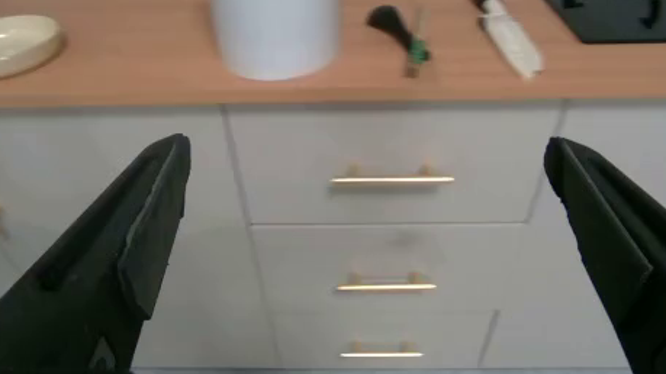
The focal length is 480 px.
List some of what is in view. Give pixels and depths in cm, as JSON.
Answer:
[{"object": "white knife", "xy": [502, 31], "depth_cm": 53.7}, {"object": "drawers", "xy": [392, 177], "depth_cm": 57.0}]

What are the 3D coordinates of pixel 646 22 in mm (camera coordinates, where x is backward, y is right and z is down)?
(-570, 389, -204)

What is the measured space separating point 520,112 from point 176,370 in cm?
89.7

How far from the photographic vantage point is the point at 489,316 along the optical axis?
0.796m

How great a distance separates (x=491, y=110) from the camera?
50.8 cm

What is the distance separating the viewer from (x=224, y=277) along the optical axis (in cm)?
72.8

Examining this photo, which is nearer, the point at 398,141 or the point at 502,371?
the point at 398,141

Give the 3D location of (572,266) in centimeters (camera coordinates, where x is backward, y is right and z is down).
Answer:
(-70.0, 35.4, 11.6)

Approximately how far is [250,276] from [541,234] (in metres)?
0.422

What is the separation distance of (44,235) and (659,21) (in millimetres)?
871

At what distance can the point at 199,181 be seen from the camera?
1.952ft

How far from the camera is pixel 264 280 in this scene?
731mm

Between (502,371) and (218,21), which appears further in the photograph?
(502,371)

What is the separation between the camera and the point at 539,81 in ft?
1.584

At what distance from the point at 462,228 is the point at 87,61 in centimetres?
50.9

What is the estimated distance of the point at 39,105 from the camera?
0.495 meters

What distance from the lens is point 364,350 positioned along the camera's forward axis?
2.868 feet

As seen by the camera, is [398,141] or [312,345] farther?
[312,345]
